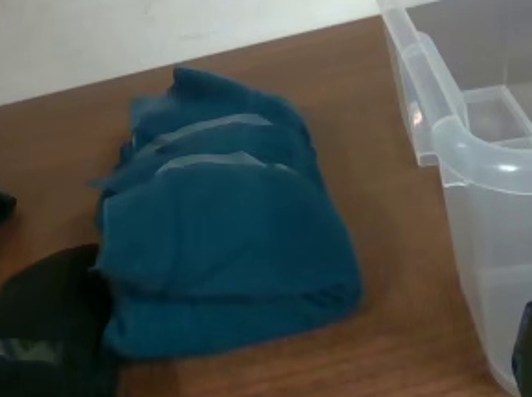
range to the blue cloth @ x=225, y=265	27.7 centimeters
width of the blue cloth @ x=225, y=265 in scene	11.4 centimeters
